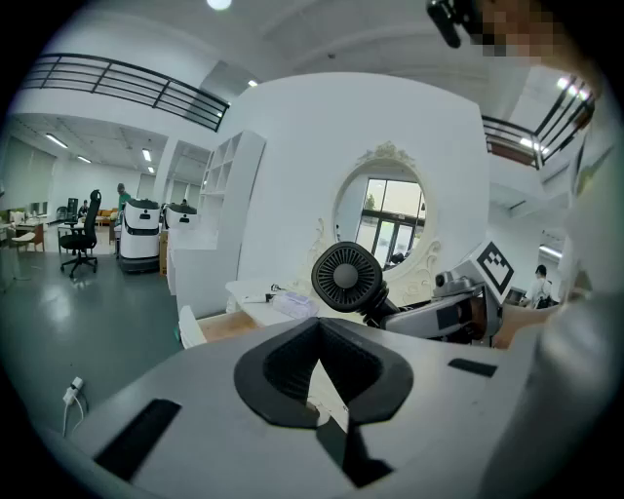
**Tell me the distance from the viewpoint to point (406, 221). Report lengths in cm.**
about 62 centimetres

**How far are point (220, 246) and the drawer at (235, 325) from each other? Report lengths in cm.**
about 90 centimetres

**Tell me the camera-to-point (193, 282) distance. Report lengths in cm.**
about 105 centimetres

